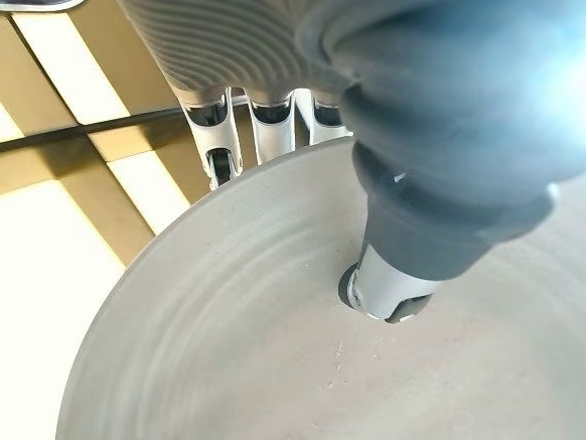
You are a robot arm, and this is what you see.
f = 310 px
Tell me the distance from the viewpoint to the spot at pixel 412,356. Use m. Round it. 0.10 meters
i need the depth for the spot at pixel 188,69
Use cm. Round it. 6 centimeters
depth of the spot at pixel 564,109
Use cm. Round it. 3 centimeters
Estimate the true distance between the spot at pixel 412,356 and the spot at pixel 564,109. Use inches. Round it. 3 inches
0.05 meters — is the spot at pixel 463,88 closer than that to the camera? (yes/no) Yes
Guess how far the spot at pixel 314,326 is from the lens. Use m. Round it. 0.10 meters
